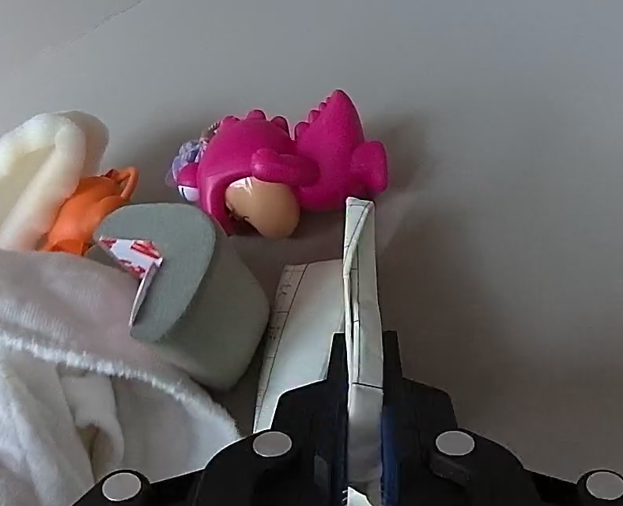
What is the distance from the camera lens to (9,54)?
0.33 m

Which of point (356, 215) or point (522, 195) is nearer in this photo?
point (356, 215)

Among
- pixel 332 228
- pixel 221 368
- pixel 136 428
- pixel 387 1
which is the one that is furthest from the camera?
pixel 387 1

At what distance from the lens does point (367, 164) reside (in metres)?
0.15

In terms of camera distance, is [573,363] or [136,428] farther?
[136,428]

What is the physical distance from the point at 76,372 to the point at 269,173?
8.2 centimetres

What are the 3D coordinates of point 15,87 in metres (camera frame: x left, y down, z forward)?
(0.261, -0.137, 0.347)

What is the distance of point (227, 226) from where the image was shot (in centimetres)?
16.4

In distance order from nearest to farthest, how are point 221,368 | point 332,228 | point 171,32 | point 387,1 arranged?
1. point 221,368
2. point 332,228
3. point 387,1
4. point 171,32

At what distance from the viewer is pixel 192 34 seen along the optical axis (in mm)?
299

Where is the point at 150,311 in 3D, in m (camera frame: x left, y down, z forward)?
(0.033, 0.012, 0.097)

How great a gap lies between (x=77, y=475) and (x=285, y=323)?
7.4 centimetres

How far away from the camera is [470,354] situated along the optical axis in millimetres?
131

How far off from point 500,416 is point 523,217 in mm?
69

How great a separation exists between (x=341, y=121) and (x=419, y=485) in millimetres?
117

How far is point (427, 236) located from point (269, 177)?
0.181ft

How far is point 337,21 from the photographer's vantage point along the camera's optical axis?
26.2 centimetres

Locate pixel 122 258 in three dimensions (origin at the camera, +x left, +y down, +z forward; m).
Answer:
(0.046, 0.002, 0.111)

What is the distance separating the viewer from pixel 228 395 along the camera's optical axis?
0.14 meters

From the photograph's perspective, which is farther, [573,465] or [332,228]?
[332,228]

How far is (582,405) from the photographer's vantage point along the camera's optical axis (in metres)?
0.11

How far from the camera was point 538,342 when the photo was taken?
0.13m

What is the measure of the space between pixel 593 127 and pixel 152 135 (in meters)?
0.21
